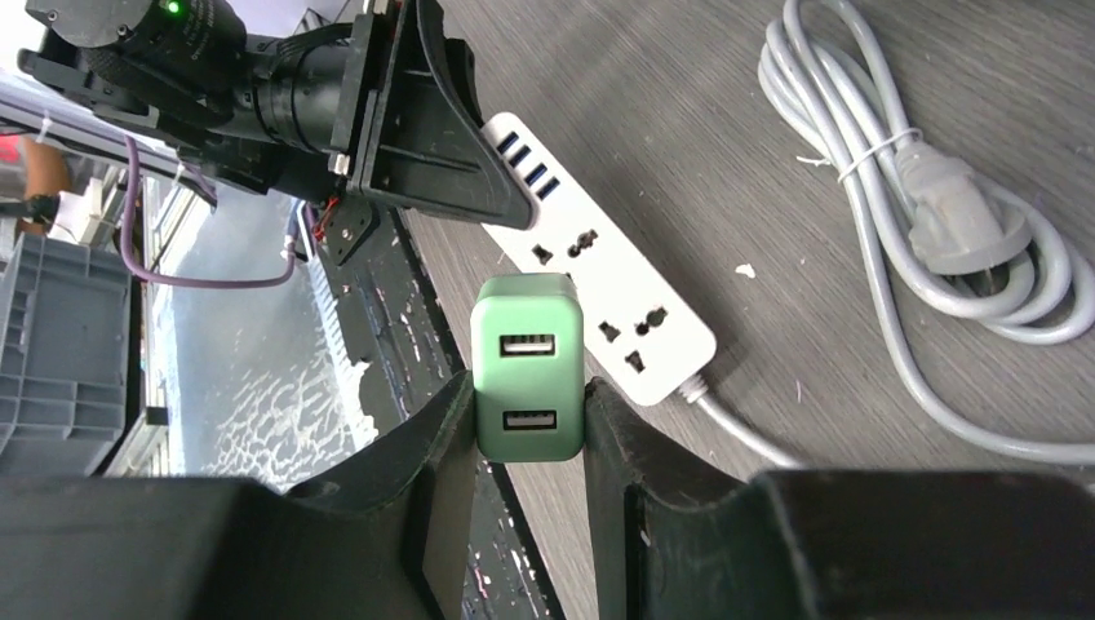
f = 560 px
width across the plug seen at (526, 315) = 2.5 cm
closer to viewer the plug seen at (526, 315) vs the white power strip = the plug
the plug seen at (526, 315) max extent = 4.4 cm
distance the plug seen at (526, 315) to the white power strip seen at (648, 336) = 14.7 cm
